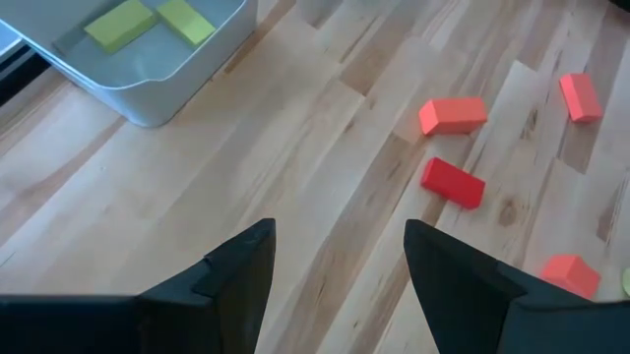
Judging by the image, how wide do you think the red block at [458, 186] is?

32 mm.

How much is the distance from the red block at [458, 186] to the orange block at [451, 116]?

73 mm.

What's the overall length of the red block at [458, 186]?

63 mm.

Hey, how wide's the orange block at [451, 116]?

37 mm.

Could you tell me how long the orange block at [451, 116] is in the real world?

69 mm.

